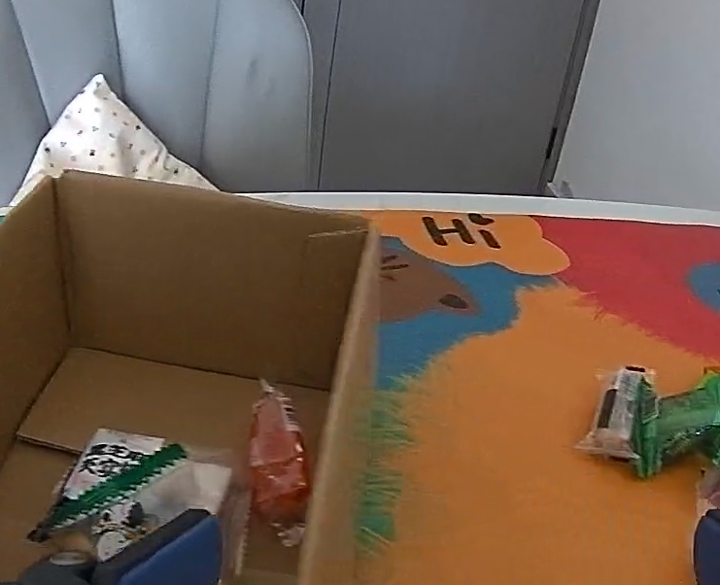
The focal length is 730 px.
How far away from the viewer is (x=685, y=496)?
318 millimetres

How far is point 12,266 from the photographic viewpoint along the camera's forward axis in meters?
0.281

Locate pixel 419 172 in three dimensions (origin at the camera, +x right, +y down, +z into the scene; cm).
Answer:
(16.9, -35.3, 210.6)

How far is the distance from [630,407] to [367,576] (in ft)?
0.524

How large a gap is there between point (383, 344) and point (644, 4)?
1583 mm

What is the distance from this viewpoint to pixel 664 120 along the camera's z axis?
1547mm

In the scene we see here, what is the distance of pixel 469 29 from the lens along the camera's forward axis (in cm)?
187.1

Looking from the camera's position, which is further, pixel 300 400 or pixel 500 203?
pixel 500 203

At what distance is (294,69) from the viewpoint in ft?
2.938

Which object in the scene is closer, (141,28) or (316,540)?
(316,540)

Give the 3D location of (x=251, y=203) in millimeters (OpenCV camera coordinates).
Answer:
(-47, -38, 305)

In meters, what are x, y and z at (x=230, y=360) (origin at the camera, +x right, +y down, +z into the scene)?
(-0.063, 0.032, 0.347)

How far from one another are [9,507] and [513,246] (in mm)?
372

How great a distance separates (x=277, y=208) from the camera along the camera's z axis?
11.98 inches

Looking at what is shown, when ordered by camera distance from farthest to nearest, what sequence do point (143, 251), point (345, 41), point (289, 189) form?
point (345, 41) > point (289, 189) > point (143, 251)

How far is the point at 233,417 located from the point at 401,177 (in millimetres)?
1829

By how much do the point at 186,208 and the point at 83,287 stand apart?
7.3 centimetres

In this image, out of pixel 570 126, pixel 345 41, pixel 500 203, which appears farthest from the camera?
pixel 570 126

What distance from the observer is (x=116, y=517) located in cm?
22.3

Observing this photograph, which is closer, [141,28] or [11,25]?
[11,25]

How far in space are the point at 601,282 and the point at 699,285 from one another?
0.280ft

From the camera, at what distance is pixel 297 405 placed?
33.8cm

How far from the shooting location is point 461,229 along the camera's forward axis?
1.703ft
